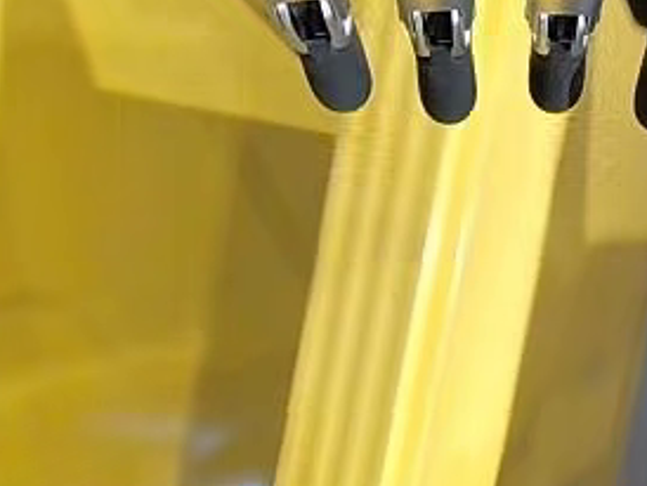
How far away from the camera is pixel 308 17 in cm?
14.4

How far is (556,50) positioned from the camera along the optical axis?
0.155m

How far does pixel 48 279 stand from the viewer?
488mm

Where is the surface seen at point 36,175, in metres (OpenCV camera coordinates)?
(-0.160, -0.038, 0.476)

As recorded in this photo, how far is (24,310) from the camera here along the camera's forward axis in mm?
480

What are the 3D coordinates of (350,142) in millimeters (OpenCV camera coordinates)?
(8, -27, 205)

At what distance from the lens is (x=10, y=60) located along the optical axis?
458mm

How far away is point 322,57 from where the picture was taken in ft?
0.511

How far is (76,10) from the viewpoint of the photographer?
1.590ft

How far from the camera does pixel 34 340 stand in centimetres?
48.6

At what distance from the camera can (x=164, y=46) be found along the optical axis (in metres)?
0.533

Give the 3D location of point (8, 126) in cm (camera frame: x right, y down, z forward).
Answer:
(-16.8, -6.4, 46.1)
